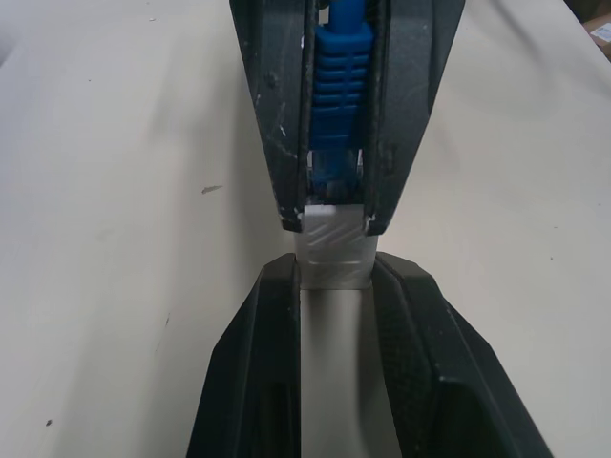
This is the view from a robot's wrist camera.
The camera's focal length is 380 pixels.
From the viewpoint of this photo, the spot at <285, 31> is 0.062 m away.
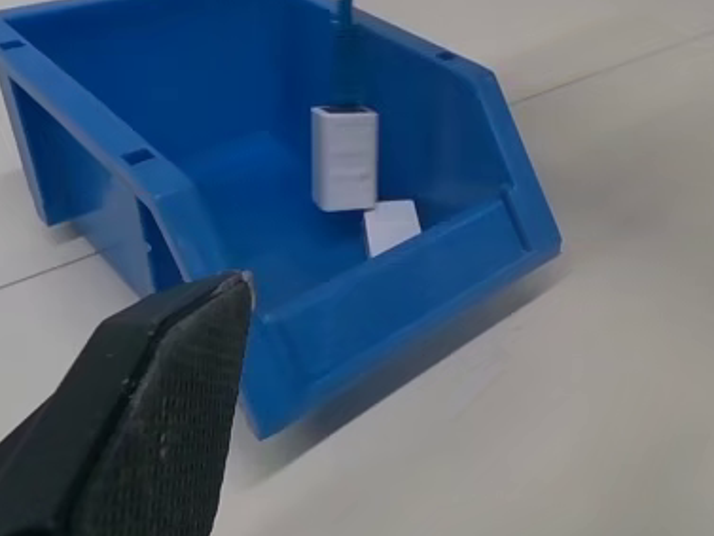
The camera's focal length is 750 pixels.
From the viewpoint of this photo, the small white boxy coupler at <343, 156> is 0.282 m away.
